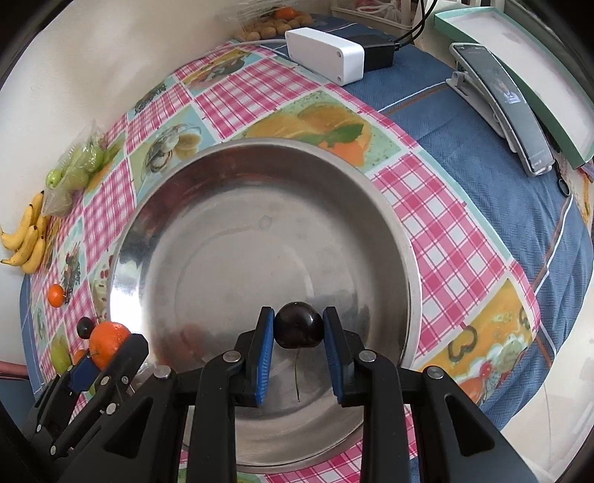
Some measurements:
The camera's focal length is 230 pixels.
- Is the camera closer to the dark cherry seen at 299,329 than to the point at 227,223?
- yes
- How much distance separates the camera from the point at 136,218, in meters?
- ~0.158 meters
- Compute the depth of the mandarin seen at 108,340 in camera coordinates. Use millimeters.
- ~101 millimeters
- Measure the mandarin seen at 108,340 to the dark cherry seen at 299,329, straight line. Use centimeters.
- ~12.4 centimeters
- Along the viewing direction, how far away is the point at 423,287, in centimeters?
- ~13.2 centimeters
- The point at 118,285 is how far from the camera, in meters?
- ~0.152 meters
